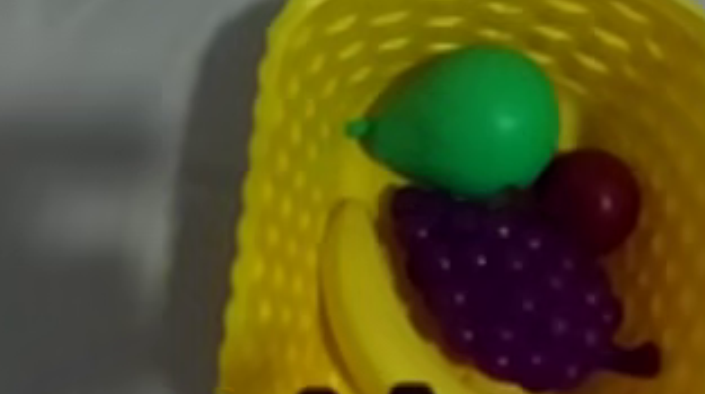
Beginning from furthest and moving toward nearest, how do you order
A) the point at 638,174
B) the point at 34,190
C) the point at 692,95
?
1. the point at 34,190
2. the point at 638,174
3. the point at 692,95

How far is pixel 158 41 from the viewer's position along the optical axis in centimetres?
45.3

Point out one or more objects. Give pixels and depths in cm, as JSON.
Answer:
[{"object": "green pear", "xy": [469, 118], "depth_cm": 37.7}, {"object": "banana", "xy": [370, 314], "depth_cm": 38.2}, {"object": "basket", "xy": [260, 190], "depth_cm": 32.5}, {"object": "small red fruit", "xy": [598, 197], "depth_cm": 37.5}]

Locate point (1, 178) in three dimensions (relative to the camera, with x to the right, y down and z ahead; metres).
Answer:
(-0.187, -0.009, 0.439)

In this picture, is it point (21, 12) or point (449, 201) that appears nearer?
point (449, 201)

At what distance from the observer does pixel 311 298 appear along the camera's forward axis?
38.6cm

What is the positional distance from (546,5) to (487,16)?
0.028m

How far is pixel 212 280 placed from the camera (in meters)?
0.423

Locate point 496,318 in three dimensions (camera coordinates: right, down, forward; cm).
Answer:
(6.0, 5.1, 36.0)

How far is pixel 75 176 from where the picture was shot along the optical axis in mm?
438

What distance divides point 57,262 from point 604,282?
10.51 inches

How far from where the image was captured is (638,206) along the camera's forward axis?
1.251 ft

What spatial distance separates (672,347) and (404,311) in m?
0.119

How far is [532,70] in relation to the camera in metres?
0.387

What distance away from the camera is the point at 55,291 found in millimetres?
425

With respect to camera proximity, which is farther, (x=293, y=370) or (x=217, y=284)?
(x=217, y=284)

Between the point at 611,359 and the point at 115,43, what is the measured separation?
0.299 m

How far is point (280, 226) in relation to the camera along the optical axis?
34.7 cm
